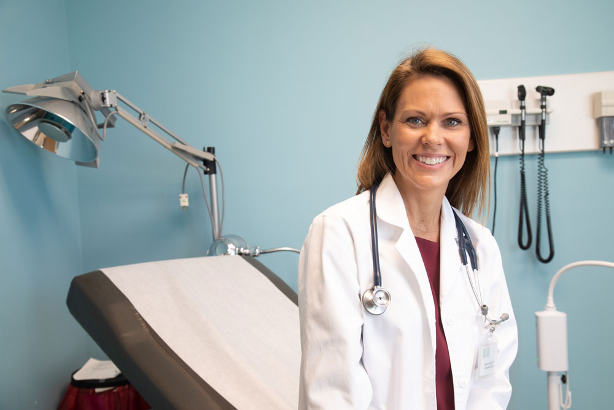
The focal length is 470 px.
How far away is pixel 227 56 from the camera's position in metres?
2.35

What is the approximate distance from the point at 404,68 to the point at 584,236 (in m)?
1.60

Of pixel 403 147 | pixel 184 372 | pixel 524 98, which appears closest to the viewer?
pixel 403 147

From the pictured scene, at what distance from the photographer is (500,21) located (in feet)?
7.19

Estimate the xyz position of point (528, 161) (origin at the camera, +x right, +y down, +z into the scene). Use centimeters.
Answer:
(102, -20, 218)

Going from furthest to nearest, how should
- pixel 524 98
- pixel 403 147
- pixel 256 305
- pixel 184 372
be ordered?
pixel 524 98, pixel 256 305, pixel 184 372, pixel 403 147

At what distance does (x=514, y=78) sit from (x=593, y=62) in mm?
349

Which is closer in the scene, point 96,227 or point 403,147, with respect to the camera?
point 403,147

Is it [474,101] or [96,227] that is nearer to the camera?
[474,101]

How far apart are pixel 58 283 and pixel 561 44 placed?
8.32 ft

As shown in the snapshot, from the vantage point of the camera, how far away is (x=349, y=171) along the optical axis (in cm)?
232

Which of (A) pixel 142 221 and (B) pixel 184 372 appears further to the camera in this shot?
(A) pixel 142 221

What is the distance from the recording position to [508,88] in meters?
2.18

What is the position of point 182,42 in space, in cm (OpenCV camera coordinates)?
(-62, -81, 236)

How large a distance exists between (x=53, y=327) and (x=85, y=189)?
69 centimetres

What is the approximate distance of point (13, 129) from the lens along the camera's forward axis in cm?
191

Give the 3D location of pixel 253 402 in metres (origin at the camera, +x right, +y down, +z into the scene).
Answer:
(-0.15, 0.56, 1.34)

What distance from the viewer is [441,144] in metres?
1.00

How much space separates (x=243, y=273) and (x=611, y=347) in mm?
1688

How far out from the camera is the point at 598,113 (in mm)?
2098

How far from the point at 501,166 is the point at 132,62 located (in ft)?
6.10

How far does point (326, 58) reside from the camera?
2.30 metres

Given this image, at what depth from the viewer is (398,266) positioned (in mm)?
974
